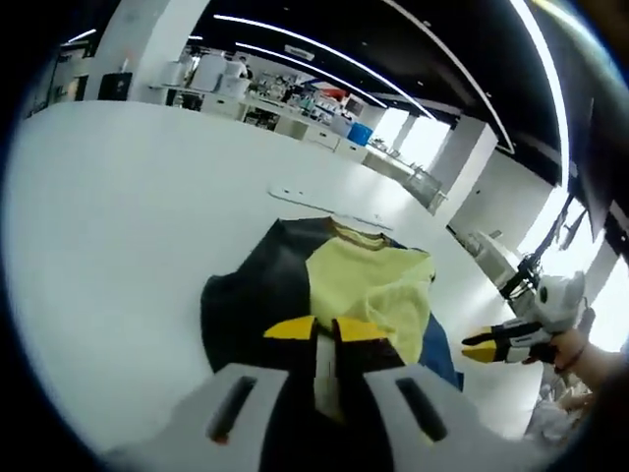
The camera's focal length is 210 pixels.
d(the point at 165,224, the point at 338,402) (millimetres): 246
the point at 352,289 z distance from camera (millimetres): 235
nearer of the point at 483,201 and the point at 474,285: point at 474,285
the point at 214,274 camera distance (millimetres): 174
